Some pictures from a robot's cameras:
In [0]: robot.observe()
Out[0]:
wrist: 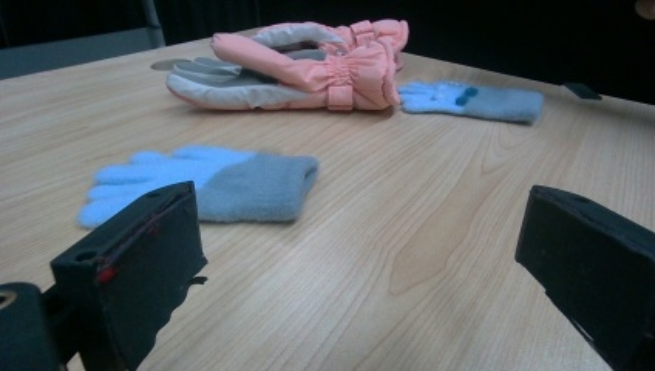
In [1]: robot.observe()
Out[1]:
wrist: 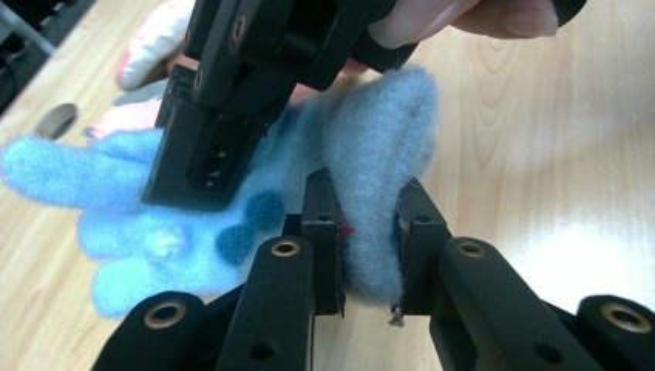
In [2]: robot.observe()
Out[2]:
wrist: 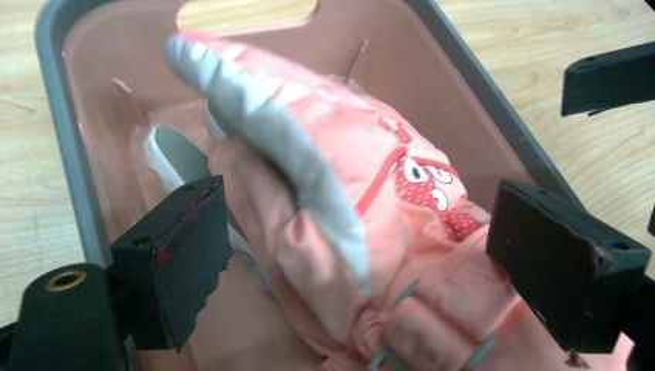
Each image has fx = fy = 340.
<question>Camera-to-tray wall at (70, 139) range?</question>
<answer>4.4 inches from the camera.</answer>
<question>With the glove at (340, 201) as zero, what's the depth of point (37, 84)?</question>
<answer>4.0 inches more distance.</answer>
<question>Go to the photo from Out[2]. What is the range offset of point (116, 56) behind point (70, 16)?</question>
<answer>Point (116, 56) is farther by 1.0 inches.</answer>
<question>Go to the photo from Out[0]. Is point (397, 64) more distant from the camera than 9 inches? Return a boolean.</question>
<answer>true</answer>
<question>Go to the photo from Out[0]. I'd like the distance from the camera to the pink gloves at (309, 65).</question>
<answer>Estimated at 11.5 inches.</answer>
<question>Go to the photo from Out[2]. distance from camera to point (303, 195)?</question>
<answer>Point (303, 195) sits about 4.1 inches away.</answer>
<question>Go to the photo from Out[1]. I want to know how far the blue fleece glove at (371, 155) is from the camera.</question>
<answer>3.4 inches.</answer>
